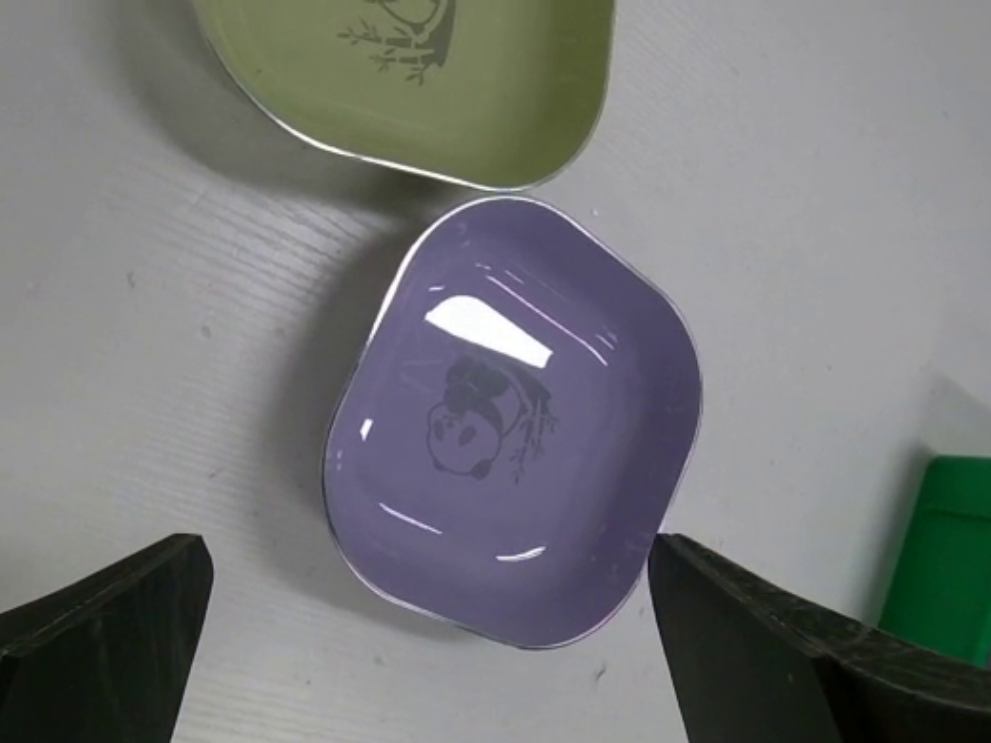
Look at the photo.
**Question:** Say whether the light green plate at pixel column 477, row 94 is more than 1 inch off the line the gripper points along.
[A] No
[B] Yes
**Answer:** [A] No

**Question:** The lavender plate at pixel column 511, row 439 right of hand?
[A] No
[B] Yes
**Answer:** [B] Yes

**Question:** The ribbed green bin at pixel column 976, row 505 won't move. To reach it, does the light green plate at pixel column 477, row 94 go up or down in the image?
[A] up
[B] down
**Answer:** [B] down

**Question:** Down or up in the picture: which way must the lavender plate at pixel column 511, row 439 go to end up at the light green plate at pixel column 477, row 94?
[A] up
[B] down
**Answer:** [A] up

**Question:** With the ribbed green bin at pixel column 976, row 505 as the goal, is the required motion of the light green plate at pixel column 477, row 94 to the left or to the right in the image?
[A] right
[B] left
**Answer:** [A] right

